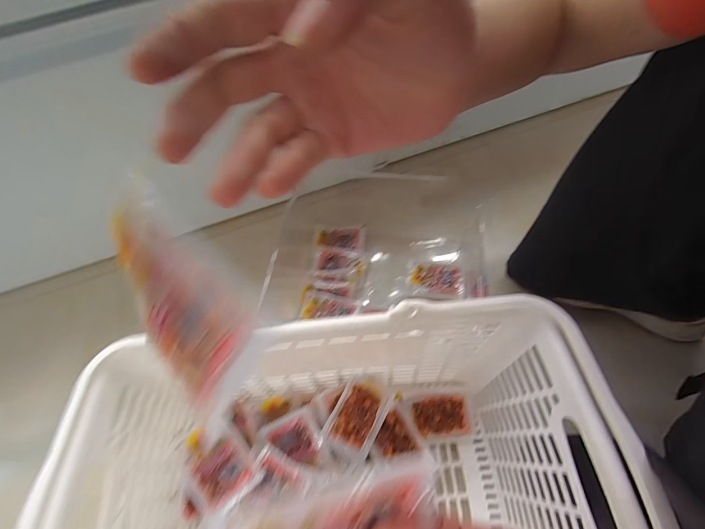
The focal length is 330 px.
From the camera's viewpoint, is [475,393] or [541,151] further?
[541,151]

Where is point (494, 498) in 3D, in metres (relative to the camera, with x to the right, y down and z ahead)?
(0.175, 0.288, 0.409)

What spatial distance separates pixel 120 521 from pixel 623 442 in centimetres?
42.8

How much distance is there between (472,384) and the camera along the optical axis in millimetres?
449

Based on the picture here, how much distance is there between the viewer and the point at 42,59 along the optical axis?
39.0 centimetres

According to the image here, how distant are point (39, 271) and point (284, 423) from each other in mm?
779

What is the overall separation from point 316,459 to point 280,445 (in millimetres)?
47

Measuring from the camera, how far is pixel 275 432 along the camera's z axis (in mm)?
398

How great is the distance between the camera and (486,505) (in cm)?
40.7

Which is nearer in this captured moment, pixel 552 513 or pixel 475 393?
pixel 552 513

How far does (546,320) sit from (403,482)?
8.43 inches

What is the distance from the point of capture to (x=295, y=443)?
1.309 ft

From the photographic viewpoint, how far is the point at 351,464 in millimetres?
407

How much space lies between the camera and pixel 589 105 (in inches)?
26.79

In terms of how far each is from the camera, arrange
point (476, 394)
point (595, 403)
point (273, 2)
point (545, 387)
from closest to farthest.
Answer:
point (273, 2) < point (595, 403) < point (545, 387) < point (476, 394)

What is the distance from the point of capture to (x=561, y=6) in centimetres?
23.8

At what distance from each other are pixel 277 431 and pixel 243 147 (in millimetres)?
371

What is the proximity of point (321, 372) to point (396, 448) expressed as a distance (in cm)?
13.0

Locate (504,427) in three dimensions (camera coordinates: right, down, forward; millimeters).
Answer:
(174, 186, 380)

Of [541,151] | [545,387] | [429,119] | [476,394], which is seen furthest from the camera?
[541,151]

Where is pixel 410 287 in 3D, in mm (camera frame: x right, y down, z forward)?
(94, 38, 543)

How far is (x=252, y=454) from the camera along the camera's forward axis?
37.6 centimetres
